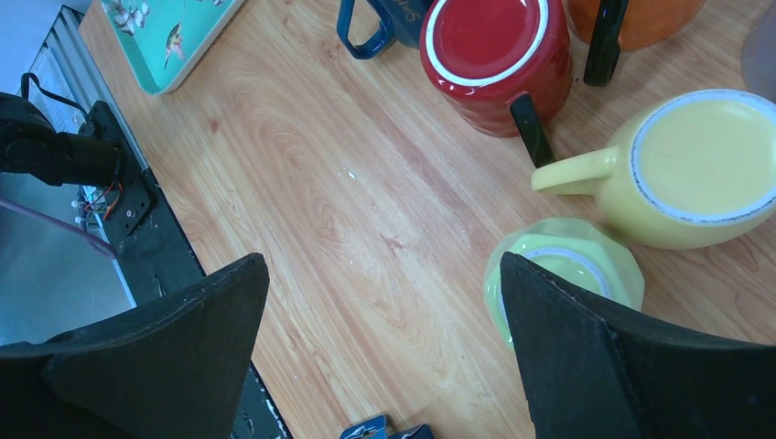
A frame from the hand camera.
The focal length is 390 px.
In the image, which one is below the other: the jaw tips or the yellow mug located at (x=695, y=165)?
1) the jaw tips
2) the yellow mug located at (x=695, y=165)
1) the jaw tips

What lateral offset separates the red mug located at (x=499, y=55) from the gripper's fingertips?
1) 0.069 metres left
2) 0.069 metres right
2) 0.069 metres right

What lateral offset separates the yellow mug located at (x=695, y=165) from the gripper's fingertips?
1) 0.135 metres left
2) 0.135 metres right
2) 0.135 metres right

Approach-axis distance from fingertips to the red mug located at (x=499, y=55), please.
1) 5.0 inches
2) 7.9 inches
1) 5.0 inches

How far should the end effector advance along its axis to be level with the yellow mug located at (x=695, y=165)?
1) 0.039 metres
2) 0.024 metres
1) 0.039 metres

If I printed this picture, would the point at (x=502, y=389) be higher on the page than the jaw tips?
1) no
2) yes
1) no

